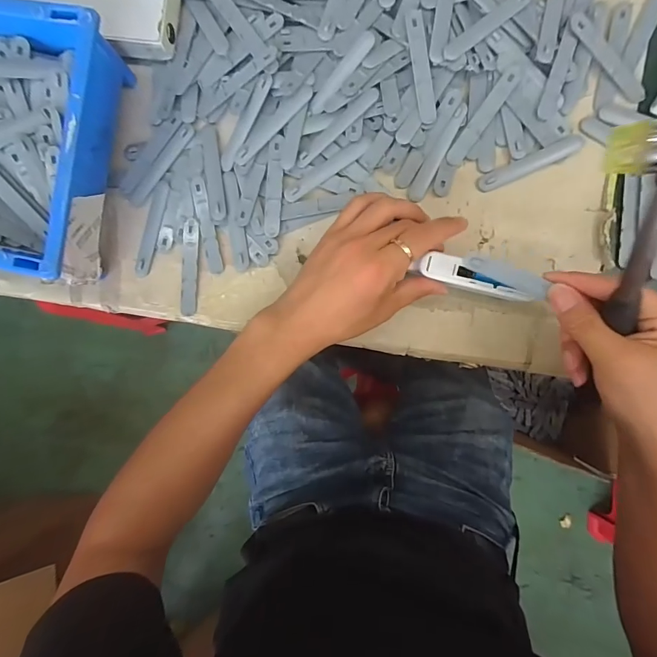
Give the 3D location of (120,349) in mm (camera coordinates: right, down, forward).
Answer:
(-602, 62, 1115)

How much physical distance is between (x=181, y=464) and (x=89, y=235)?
220 mm

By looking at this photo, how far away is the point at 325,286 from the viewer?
295 mm

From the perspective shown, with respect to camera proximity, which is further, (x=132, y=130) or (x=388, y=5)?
(x=132, y=130)

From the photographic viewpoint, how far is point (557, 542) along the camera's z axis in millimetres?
1013

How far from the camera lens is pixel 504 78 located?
343 mm

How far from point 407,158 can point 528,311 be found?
0.18 metres

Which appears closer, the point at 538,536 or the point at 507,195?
the point at 507,195

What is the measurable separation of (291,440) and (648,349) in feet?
1.33

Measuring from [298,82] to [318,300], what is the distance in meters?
0.21

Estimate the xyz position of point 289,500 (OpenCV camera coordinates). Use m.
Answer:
(-0.053, 0.231, 0.518)

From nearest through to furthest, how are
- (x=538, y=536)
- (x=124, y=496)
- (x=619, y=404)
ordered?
(x=619, y=404) < (x=124, y=496) < (x=538, y=536)

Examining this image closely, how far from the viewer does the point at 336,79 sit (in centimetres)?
35.0

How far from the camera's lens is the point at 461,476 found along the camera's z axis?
0.50 m

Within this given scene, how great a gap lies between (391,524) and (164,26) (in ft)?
1.76

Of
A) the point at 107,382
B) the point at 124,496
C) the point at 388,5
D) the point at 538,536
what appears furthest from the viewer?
the point at 107,382

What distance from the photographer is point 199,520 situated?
110.1 cm

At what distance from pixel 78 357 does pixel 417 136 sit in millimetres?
1118

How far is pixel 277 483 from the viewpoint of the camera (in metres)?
0.52

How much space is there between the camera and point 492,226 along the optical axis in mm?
362

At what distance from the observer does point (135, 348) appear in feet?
3.67

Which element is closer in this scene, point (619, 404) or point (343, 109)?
point (619, 404)

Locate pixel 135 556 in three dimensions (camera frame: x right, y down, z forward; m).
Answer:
(-0.153, 0.180, 0.304)
